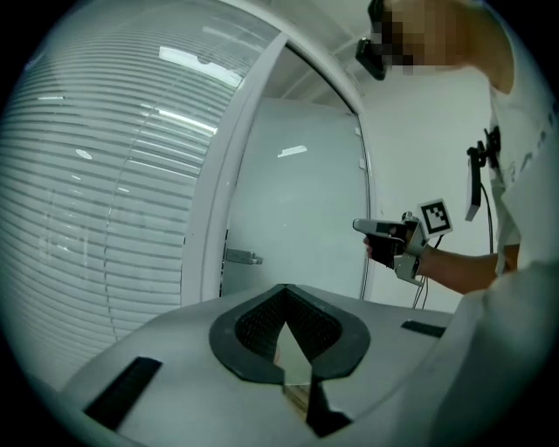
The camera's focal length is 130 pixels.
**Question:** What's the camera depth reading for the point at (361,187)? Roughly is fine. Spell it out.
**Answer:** thirty-one inches

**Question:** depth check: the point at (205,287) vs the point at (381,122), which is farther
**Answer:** the point at (381,122)

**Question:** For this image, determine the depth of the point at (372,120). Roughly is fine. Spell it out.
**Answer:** thirty-seven inches

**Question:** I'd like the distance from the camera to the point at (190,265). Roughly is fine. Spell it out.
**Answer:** nine inches

